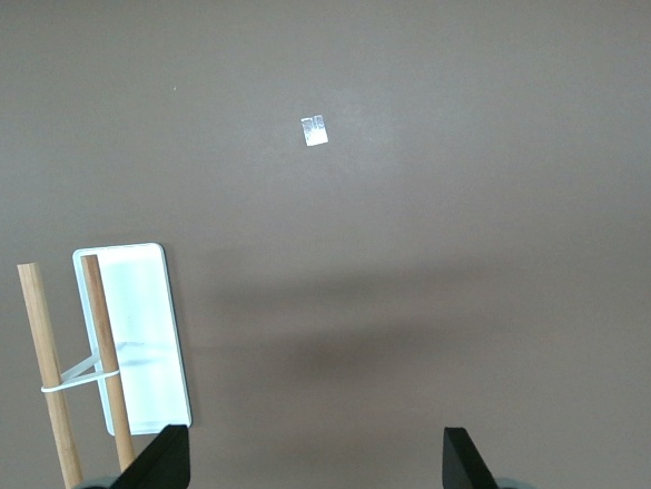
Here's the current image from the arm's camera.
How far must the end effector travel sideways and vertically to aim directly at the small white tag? left 1.0 inches, up 7.8 inches
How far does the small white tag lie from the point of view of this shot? approximately 19.0 inches
